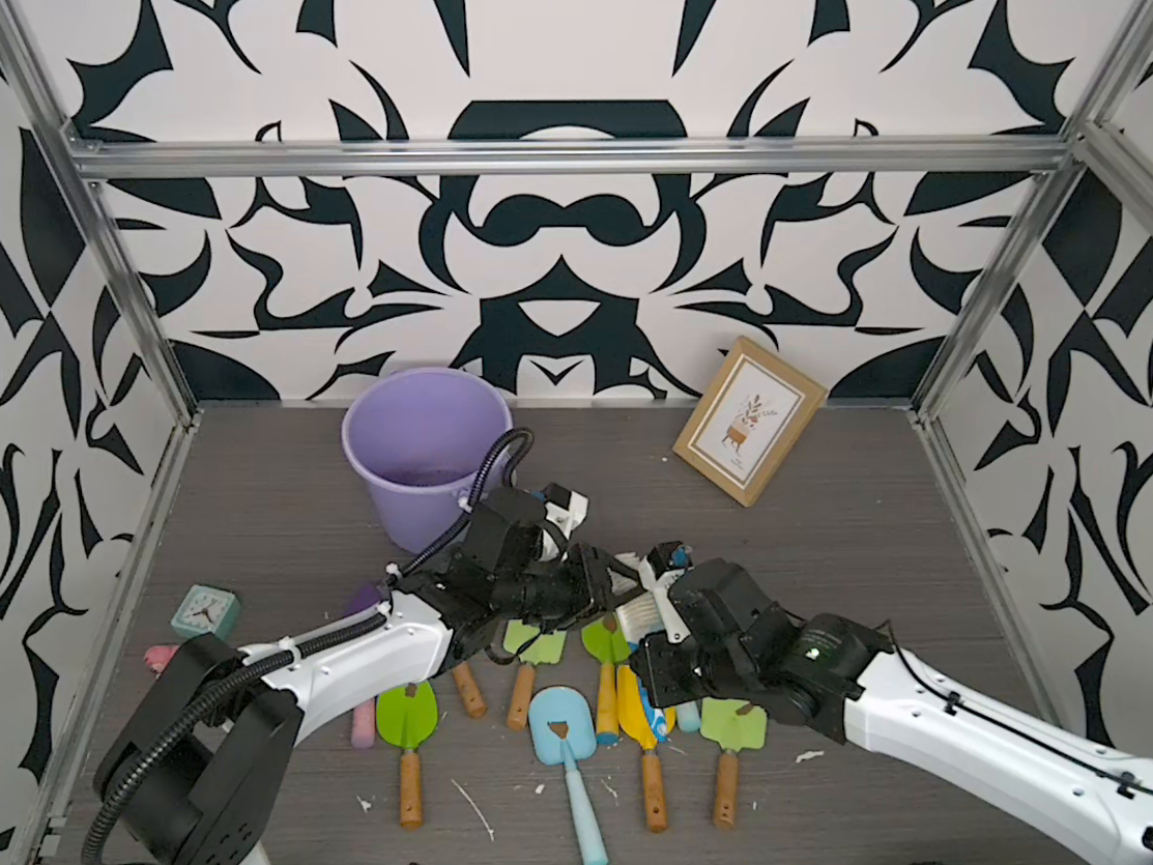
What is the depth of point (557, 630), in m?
0.78
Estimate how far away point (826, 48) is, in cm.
86.5
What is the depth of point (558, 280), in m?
1.11
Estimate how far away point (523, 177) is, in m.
0.98
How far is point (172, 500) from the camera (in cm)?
118.0
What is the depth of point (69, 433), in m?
0.99
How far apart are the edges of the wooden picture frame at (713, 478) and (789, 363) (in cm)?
18.8
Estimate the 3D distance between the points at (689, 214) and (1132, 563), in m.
0.65
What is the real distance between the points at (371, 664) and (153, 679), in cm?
50.9
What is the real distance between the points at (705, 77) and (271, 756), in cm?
83.0
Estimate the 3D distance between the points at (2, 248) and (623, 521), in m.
0.81
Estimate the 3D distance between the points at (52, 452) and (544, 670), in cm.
64.8
